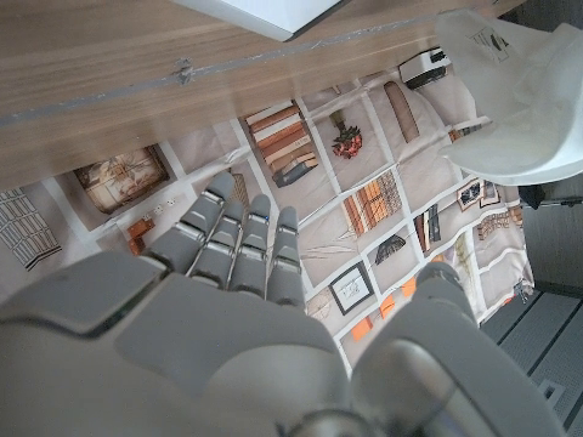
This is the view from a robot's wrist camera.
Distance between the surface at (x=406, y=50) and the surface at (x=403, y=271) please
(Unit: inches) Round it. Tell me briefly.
The surface at (x=406, y=50) and the surface at (x=403, y=271) sit about 21 inches from each other.
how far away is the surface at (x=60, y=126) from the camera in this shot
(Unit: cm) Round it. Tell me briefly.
In this image, the depth of the surface at (x=60, y=126) is roughly 27 centimetres.
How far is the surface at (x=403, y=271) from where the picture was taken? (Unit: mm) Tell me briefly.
From where the picture was taken, the surface at (x=403, y=271) is about 791 millimetres away.
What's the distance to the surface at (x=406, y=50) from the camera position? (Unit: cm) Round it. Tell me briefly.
In this image, the depth of the surface at (x=406, y=50) is roughly 63 centimetres.
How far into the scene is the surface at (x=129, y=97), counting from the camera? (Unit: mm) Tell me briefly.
From where the picture was taken, the surface at (x=129, y=97) is about 279 millimetres away.
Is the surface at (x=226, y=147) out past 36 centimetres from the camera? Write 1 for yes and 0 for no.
1
